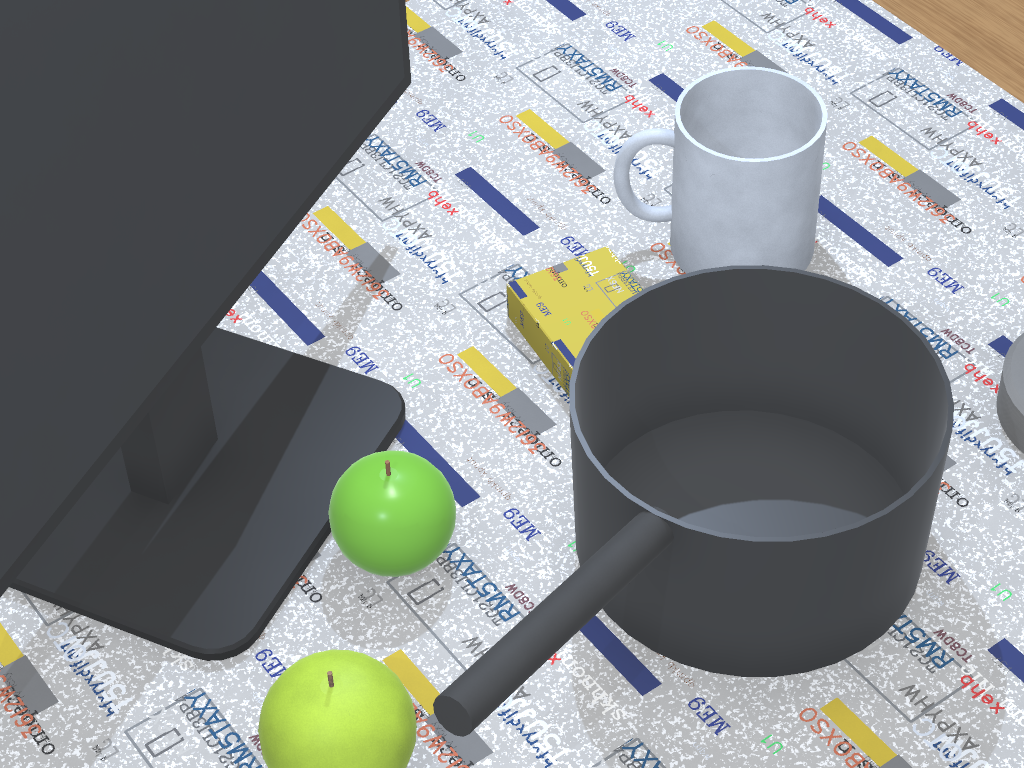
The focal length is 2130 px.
Question: Give the depth of the mug seen at (736,191) relative to the camera.
Answer: The camera is 1.28 meters from the mug seen at (736,191).

Question: What's the distance from my viewpoint to the pot seen at (745,453)?
Answer: It's about 1.23 meters away.

Question: What's the distance between the mug seen at (736,191) and the monitor seen at (140,273)?
Answer: About 0.38 meters.

